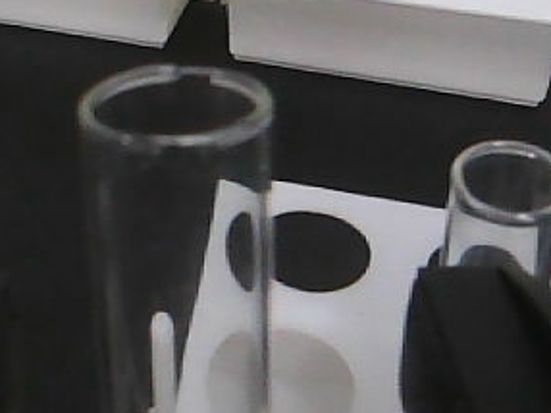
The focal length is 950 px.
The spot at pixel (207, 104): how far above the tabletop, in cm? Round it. It's 17 centimeters up.
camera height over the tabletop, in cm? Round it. The camera is at 23 centimeters.
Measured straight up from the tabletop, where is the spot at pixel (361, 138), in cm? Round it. It's 0 centimeters up.
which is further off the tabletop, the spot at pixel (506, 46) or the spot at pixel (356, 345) It's the spot at pixel (356, 345).
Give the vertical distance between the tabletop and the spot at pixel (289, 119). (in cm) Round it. It's 0 centimeters up.
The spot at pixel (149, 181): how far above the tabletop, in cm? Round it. Its height is 17 centimeters.
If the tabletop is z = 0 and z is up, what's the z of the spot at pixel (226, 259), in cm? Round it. It's 15 centimeters up.
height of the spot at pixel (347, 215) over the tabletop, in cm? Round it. It's 10 centimeters up.
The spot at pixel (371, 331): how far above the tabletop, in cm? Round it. It's 10 centimeters up.
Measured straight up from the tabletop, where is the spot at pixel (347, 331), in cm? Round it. Its height is 10 centimeters.
